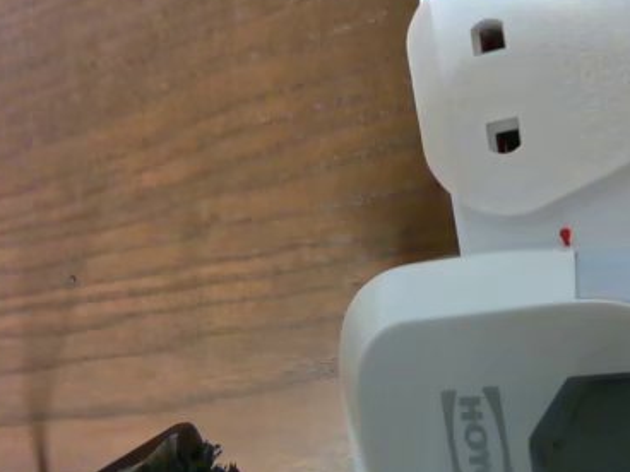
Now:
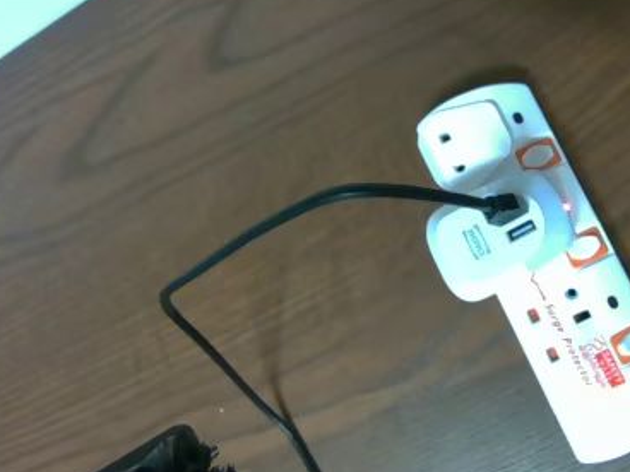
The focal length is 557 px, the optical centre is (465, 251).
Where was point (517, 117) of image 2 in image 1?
out of view
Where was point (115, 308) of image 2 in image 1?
out of view
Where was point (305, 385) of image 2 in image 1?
[89, 450]
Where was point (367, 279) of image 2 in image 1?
[242, 301]
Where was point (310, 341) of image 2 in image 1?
[114, 378]
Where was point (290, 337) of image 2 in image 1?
[80, 356]
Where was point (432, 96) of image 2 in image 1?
out of view
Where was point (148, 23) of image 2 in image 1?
out of view
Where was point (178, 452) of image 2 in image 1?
on the gripper
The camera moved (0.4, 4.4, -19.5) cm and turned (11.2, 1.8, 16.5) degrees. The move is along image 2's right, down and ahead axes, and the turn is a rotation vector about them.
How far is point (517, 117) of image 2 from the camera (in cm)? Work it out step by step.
Same point in image 1: out of view, so can't triangulate
Depth ≈ 29.7 cm
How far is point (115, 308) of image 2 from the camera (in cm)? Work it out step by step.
Same point in image 1: out of view, so can't triangulate
Depth ≈ 38.2 cm
